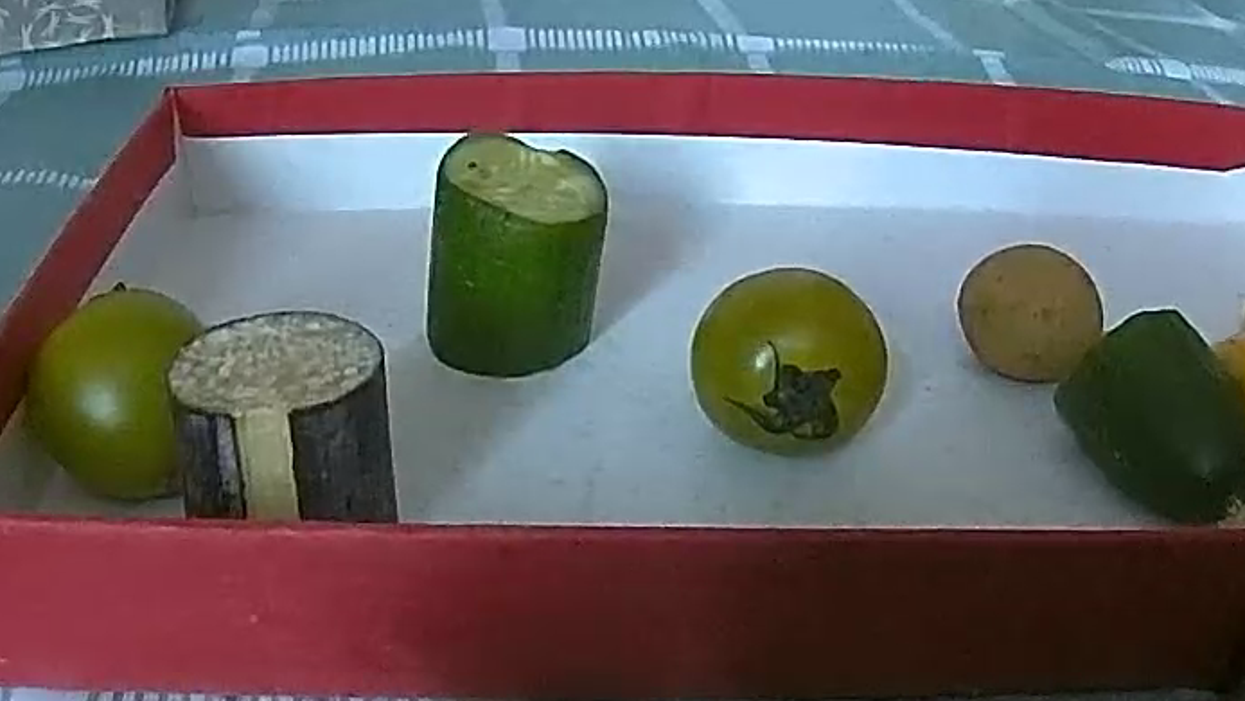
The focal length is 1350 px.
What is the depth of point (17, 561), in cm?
17.8
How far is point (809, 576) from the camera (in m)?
0.18
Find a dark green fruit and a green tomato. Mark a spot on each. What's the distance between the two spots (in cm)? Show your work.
Dark green fruit: at (1159, 416), depth ≈ 22.0 cm
Green tomato: at (791, 351), depth ≈ 22.4 cm
Gap in the image plane ≈ 6.9 cm
Depth gap = 22.4 - 22.0 = 0.4 cm
Total distance = sqrt(gap in the image plane^2 + depth gap^2) = sqrt(6.9^2 + 0.4^2) = 6.9 cm
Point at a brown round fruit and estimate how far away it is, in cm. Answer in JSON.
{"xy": [1030, 310], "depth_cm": 25.5}
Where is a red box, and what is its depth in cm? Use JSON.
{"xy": [33, 601], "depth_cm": 18.2}
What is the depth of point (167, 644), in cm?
18.7
